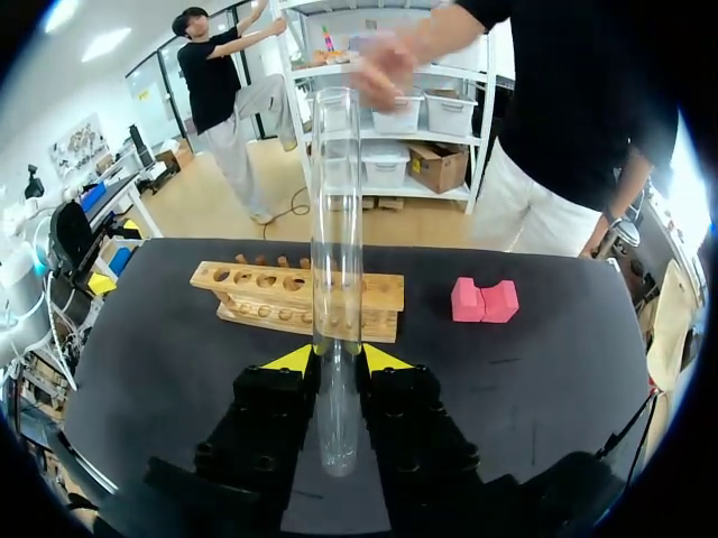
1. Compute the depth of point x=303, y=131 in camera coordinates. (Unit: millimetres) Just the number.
1287
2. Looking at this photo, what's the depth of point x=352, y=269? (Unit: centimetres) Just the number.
10.2
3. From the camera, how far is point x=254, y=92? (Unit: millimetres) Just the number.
1038
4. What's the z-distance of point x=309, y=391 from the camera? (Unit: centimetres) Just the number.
8.2
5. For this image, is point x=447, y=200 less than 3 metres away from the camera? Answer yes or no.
yes
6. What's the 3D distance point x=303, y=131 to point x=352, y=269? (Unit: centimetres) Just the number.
145.4
